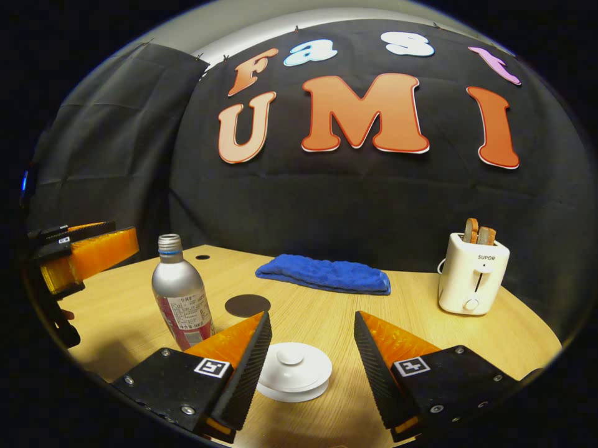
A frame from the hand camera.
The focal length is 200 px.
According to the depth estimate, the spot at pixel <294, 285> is 47.9 centimeters from the camera.
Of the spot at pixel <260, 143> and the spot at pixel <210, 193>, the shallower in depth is the spot at pixel <260, 143>.
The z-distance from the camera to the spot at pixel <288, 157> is 60.6 centimeters.
